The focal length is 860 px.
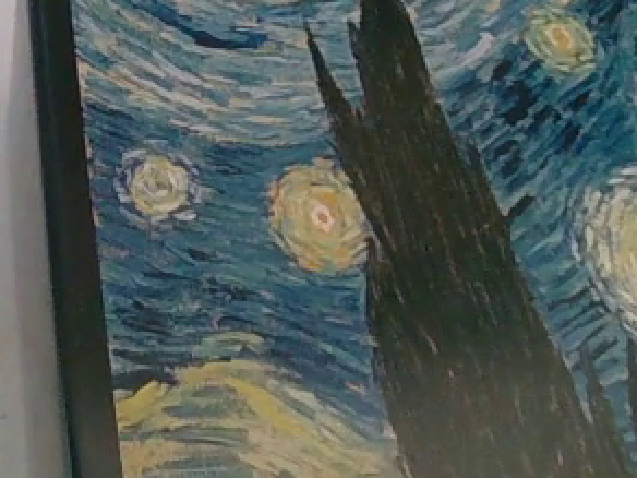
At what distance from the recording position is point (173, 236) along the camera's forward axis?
0.335 ft

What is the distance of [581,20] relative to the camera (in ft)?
0.467

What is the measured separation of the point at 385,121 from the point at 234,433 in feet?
0.161

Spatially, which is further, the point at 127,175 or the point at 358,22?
the point at 358,22

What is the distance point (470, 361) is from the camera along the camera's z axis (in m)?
0.110

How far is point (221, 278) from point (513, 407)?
1.53 inches

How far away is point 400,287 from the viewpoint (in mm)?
111

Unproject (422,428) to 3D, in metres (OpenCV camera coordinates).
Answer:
(0.012, 0.022, 0.104)

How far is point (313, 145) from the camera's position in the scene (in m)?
0.115

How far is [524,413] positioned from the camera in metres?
0.109

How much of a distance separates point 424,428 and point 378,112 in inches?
1.71

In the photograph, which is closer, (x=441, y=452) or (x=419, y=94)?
(x=441, y=452)

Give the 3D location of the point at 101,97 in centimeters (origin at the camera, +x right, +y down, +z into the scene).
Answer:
(-2.8, -1.8, 10.7)

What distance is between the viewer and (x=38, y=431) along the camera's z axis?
0.554 feet

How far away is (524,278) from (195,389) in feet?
0.156

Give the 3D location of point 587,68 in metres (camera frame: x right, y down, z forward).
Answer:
(0.040, -0.026, 0.138)

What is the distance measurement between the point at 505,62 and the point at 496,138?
1.4 centimetres

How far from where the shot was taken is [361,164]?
116mm

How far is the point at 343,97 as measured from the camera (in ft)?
0.394

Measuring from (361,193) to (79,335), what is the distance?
0.137 feet
